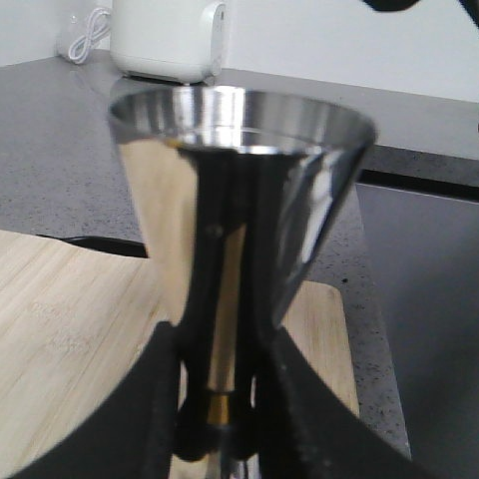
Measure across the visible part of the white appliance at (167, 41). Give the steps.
True size ~ 22.2 cm
Edge pixels: (110, 41), (224, 41)
Size in pixels = 224 - 110 = 114 px
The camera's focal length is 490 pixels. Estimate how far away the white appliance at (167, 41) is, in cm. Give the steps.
Depth = focal length * true size / size in pixels = 490 * 22.2 / 114 = 95.4 cm
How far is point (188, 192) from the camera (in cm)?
7.1
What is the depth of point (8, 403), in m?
0.191
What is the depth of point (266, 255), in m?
0.077
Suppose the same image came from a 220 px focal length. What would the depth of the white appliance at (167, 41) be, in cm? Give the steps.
Depth = focal length * true size / size in pixels = 220 * 22.2 / 114 = 42.8 cm
